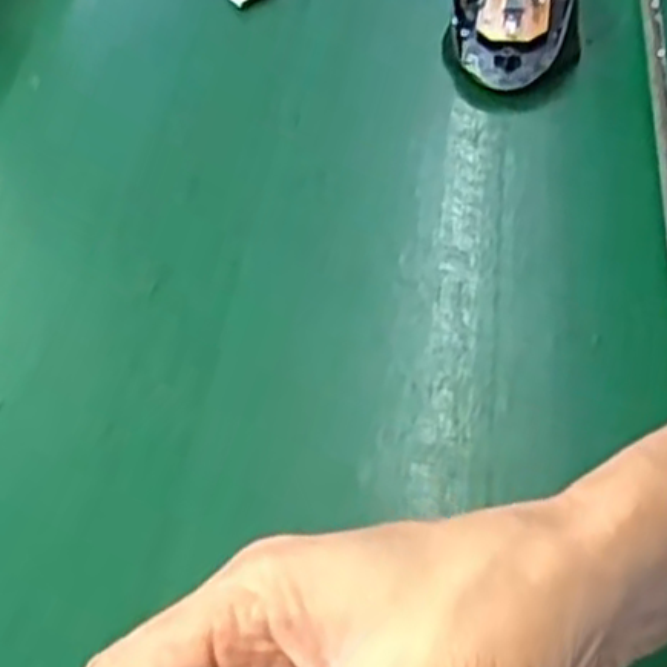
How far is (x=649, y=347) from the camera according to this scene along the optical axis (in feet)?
1.263

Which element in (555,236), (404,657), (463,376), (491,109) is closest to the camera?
(404,657)

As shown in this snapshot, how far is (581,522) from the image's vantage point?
244 mm

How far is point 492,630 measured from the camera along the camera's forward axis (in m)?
0.223

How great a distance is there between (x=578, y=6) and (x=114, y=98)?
0.242 meters

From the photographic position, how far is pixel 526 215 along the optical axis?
436 mm

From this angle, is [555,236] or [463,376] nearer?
[463,376]

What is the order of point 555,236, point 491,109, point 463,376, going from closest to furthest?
point 463,376 < point 555,236 < point 491,109

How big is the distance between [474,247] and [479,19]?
0.498 feet

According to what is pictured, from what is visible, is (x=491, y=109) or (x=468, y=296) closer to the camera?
(x=468, y=296)

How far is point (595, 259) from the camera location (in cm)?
41.9

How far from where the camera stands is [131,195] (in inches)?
18.68

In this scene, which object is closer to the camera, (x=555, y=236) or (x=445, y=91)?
(x=555, y=236)

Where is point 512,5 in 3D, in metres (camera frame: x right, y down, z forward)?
(0.092, -0.168, 0.510)

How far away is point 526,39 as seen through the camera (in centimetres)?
50.1

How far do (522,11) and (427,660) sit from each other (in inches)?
14.91

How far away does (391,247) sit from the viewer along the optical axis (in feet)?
1.428

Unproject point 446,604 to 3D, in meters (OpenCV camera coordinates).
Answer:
(0.024, 0.057, 0.226)

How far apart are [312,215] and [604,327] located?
135 millimetres

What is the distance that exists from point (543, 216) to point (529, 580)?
0.770 feet

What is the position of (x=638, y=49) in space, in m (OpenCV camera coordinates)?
(0.156, -0.145, 0.508)

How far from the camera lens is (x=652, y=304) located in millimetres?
401

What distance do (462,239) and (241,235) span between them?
0.098 m
